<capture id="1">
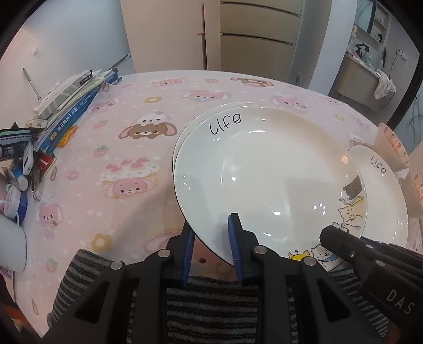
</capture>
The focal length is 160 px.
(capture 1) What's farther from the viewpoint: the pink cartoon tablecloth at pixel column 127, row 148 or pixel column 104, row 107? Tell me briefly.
Pixel column 104, row 107 is the more distant one.
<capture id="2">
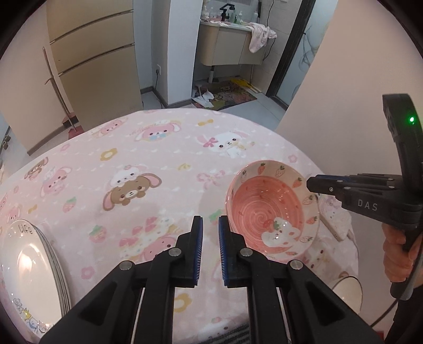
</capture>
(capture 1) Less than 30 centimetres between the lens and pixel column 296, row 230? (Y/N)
Y
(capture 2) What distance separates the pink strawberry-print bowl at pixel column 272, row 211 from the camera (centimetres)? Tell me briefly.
About 21.7 centimetres from the camera.
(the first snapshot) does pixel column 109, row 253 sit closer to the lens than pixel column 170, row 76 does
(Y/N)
Y
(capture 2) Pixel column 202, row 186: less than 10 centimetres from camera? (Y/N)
N
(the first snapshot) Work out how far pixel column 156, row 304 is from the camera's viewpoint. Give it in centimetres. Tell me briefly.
4.3 centimetres or so.
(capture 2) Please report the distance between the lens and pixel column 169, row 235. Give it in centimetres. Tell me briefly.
The camera is 20.5 centimetres from pixel column 169, row 235.
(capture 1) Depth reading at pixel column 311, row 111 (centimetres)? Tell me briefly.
27.0 centimetres.
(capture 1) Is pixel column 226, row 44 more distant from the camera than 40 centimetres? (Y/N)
Y
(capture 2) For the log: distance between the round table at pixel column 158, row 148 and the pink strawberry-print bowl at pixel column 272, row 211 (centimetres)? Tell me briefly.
That's roughly 21.5 centimetres.
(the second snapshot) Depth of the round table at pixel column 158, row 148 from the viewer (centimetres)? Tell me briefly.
Estimated at 27.5 centimetres.
